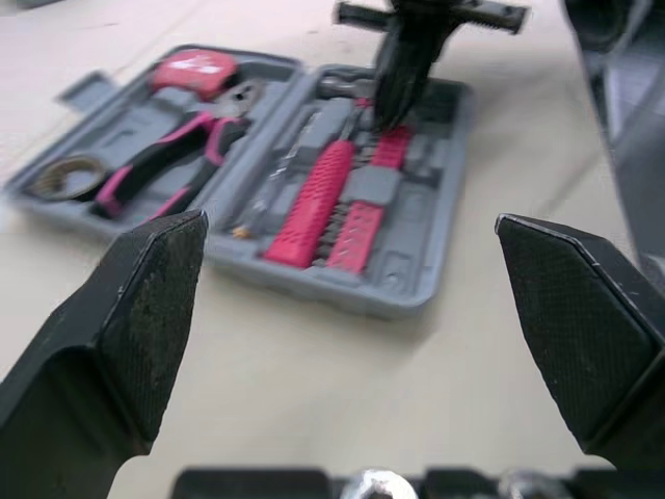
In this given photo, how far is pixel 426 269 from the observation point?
194 millimetres

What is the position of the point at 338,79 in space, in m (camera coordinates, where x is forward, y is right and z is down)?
(0.303, 0.004, -0.125)

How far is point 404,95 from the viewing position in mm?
250

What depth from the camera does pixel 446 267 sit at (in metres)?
0.21

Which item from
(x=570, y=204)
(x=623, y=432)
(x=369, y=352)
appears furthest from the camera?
(x=570, y=204)

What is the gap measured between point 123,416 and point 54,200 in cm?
22.7

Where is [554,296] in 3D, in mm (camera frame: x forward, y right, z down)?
(77, 42, 9)

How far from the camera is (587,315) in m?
0.07

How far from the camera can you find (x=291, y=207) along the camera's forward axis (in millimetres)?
229

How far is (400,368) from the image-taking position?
171 mm

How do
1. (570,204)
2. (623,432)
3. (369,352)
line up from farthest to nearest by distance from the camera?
(570,204)
(369,352)
(623,432)

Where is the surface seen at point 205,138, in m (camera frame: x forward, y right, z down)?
(0.269, -0.084, -0.072)

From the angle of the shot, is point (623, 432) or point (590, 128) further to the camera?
point (590, 128)

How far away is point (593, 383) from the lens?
6.6 centimetres

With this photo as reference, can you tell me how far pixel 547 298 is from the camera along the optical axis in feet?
0.26

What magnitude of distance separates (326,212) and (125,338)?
162 mm

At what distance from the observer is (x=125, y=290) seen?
0.06 m

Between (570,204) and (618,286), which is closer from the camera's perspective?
(618,286)

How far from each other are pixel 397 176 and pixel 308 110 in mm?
90

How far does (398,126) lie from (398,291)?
0.12m

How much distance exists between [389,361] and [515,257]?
0.310ft

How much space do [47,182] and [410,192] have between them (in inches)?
8.52

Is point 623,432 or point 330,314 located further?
point 330,314
